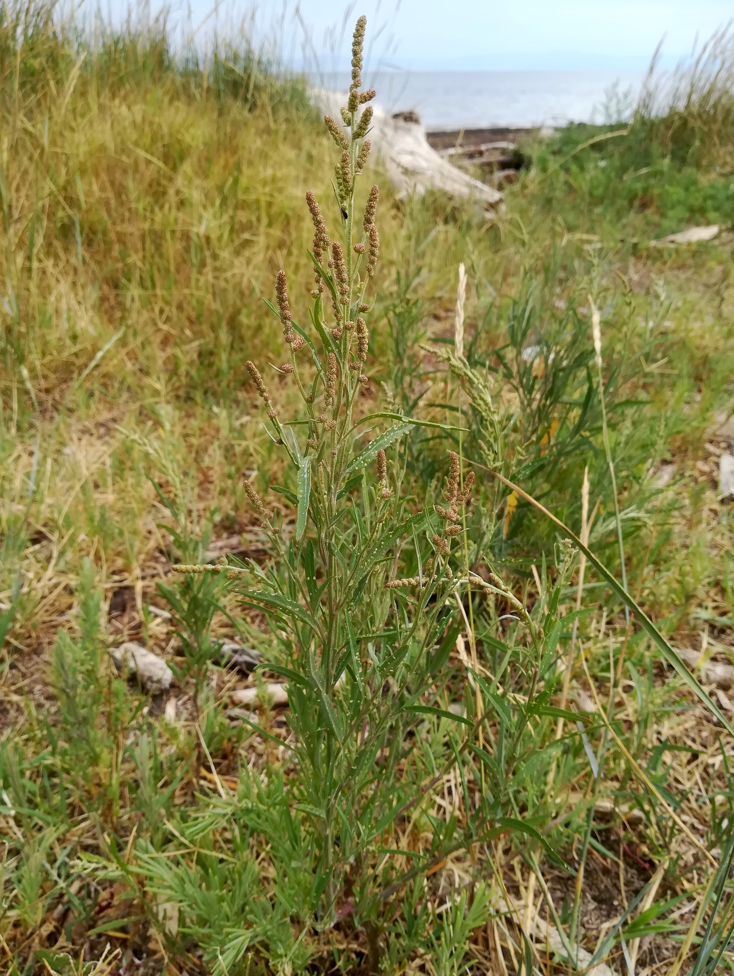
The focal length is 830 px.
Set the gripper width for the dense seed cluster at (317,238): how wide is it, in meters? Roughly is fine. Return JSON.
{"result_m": 0.01}

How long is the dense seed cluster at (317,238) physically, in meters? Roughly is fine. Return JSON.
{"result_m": 0.06}

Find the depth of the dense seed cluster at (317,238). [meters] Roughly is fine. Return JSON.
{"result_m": 0.51}

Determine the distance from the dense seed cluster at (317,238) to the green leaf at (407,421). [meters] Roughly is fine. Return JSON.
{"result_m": 0.13}

